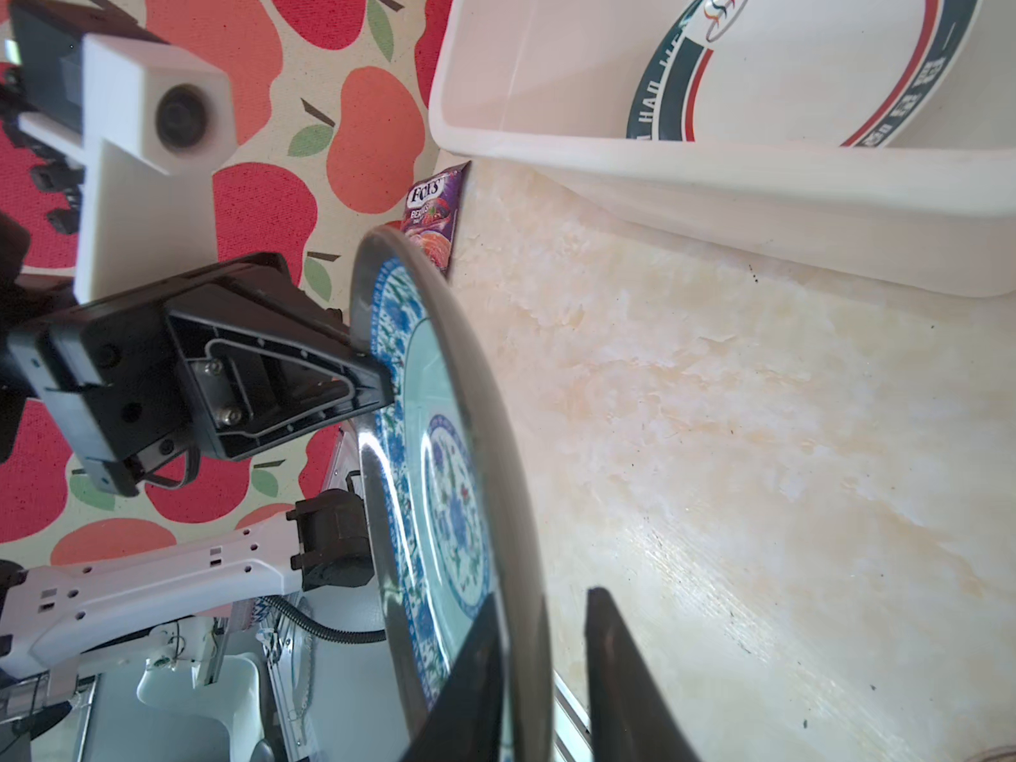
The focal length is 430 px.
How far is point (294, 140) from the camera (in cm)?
58.0
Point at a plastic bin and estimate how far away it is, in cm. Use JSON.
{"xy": [959, 210], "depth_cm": 9.7}
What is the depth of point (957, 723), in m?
0.208
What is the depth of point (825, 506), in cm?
25.6
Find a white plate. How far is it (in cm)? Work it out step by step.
Location: (763, 70)
Edges: (644, 73), (944, 73)
Span in the image = 944 − 644 = 300 px
Actual span ≈ 19.8 cm
Distance = focal length × actual span / span in the image = 430 × 19.8 / 300 = 28.4 cm
